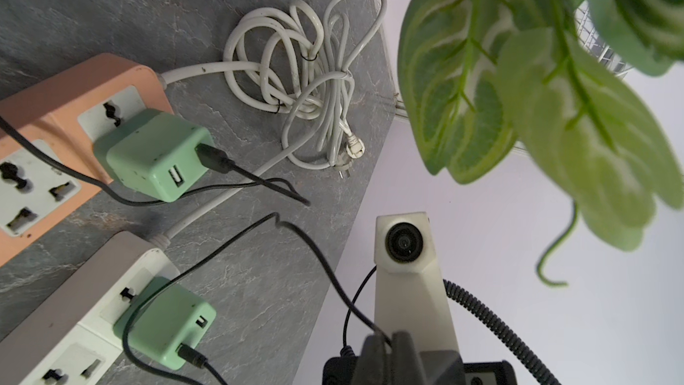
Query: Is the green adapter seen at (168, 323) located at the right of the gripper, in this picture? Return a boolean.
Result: false
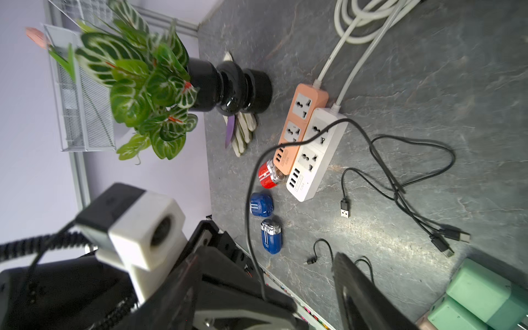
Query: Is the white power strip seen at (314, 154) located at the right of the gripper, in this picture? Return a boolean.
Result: true
